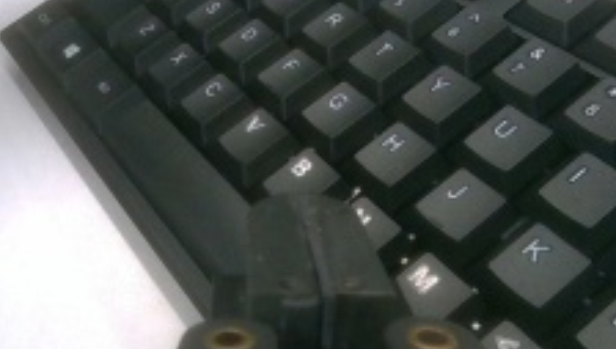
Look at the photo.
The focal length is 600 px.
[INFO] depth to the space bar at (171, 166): 14.7 cm
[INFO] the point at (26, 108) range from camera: 19.7 cm
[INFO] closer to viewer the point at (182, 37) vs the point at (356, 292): the point at (356, 292)
